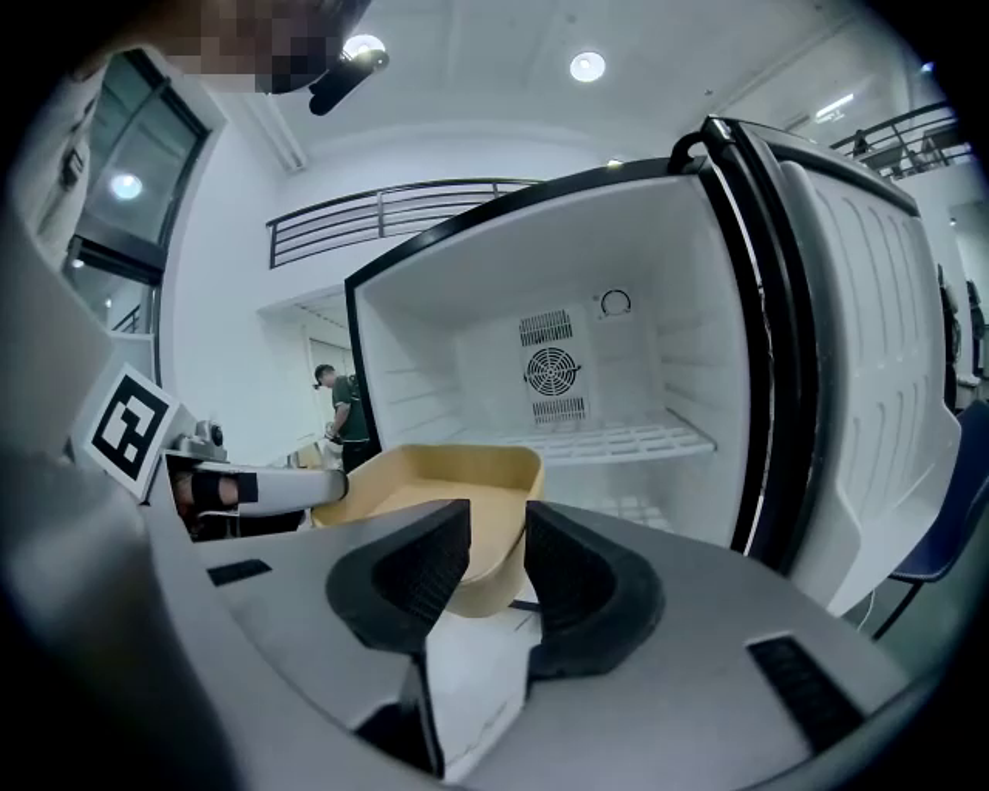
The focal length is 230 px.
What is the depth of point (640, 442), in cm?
22.9
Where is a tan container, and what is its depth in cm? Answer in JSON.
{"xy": [489, 476], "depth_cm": 18.1}
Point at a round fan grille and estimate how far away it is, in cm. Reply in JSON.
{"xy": [550, 374], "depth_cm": 38.2}
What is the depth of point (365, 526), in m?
0.072
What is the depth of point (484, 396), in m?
0.444
